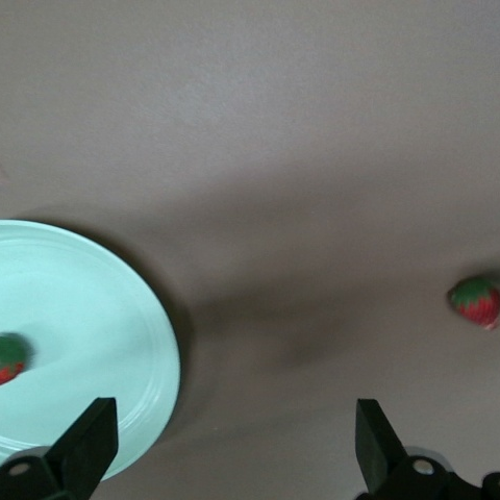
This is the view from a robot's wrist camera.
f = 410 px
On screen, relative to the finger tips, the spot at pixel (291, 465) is lower.
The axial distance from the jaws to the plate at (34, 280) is 10.8 centimeters.
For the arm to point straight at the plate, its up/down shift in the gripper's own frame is 3.5 centimeters up.
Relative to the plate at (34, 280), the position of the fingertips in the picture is lower.
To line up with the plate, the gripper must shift left.
